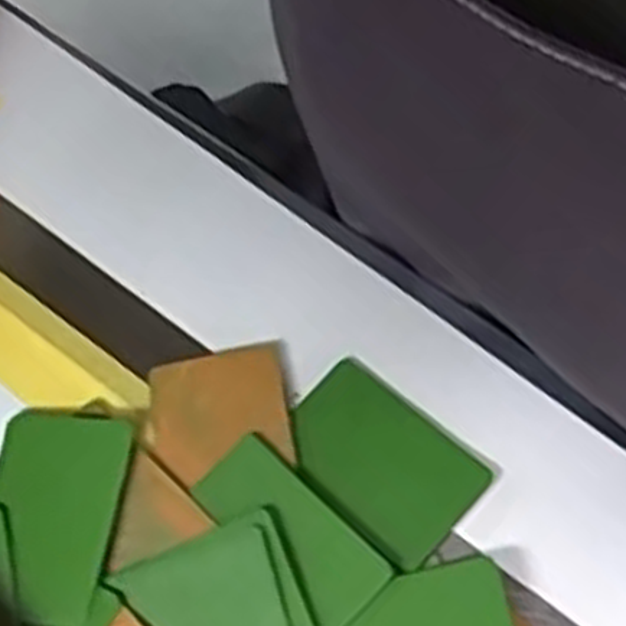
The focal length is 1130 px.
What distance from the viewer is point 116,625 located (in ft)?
0.869

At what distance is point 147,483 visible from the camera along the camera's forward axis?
11.28 inches

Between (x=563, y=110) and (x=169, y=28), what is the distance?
553 millimetres

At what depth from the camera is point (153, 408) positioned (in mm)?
298

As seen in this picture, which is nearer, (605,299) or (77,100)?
(605,299)

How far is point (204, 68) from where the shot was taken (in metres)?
0.728

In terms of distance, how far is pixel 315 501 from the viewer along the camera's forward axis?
11.07 inches

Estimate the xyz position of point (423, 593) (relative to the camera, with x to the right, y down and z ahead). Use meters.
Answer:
(0.026, 0.067, 0.270)

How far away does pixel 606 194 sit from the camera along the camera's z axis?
0.225 meters

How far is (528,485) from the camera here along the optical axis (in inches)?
11.35

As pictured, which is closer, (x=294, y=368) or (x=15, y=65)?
(x=294, y=368)

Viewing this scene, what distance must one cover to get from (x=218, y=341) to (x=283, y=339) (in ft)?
0.059

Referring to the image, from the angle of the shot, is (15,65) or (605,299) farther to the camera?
(15,65)

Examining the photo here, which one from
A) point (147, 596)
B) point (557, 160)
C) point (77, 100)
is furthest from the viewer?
point (77, 100)

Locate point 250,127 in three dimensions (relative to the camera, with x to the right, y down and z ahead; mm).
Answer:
(-26, -77, 471)

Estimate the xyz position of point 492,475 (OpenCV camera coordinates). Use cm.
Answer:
(4.6, 4.2, 29.0)

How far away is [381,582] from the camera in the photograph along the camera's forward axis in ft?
0.882

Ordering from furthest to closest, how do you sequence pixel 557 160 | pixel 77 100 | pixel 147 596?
pixel 77 100
pixel 147 596
pixel 557 160

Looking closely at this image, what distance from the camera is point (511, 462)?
0.291 meters

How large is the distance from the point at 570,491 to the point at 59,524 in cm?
12.8

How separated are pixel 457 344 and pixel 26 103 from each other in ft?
0.516

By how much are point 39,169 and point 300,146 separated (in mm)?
140

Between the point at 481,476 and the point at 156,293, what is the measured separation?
4.09 inches
